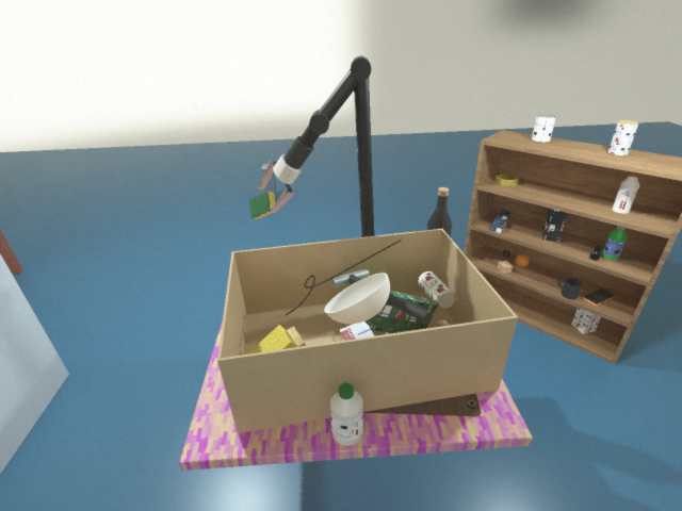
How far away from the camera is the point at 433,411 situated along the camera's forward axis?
0.866 metres

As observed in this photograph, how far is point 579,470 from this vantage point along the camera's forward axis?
135.1 centimetres

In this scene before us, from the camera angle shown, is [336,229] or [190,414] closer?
[190,414]

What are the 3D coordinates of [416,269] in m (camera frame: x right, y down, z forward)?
(0.229, 0.044, 1.188)

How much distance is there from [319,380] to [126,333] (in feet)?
5.348

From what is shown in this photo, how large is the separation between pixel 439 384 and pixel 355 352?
0.234m

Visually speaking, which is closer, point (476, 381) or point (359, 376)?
point (359, 376)

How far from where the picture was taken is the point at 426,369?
833 mm

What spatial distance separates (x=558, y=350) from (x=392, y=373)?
4.499 feet

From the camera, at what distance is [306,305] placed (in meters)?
1.187

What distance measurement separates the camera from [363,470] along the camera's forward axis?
1375 mm

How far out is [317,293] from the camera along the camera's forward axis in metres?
1.171

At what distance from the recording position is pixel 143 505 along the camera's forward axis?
1.297 meters

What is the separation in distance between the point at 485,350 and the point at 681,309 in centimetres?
191.5

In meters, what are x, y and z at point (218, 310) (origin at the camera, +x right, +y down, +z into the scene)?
(-0.676, 0.304, 2.156)

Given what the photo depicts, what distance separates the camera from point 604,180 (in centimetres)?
168.0

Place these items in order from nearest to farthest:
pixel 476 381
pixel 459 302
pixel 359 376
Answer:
pixel 359 376
pixel 476 381
pixel 459 302
